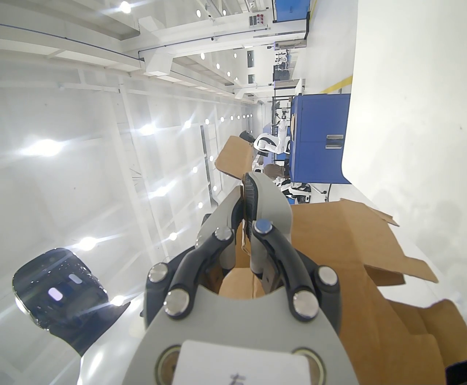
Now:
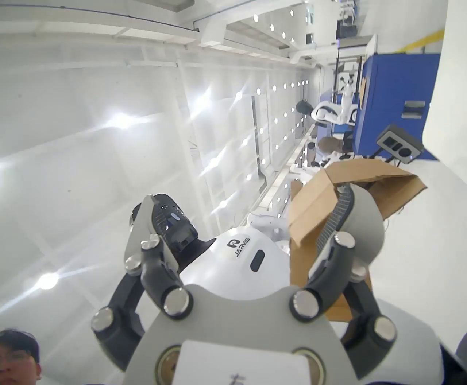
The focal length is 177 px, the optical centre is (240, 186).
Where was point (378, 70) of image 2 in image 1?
[302, 107]
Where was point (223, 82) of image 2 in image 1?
[170, 111]
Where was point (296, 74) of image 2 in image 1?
[241, 108]
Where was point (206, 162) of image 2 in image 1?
[152, 191]
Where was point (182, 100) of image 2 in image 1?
[125, 127]
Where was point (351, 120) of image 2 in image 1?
[287, 150]
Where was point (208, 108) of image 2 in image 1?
[154, 135]
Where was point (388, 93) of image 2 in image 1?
[312, 128]
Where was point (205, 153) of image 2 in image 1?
[150, 182]
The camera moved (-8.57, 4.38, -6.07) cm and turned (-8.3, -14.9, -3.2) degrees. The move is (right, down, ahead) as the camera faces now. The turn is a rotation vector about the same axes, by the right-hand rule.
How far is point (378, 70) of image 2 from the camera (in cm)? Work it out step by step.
Same point in image 1: (302, 107)
Lens distortion: too large to triangulate
Estimated depth ≈ 103.9 cm
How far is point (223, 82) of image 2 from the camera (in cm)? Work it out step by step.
Same point in image 1: (170, 111)
Lens distortion: small
Corrected for the turn = (170, 111) rotated by (8.3, 14.9, 3.2) degrees = (221, 82)
Shift in x = 221 − 223 = -2 px, too small to triangulate
Estimated depth ≈ 489.9 cm
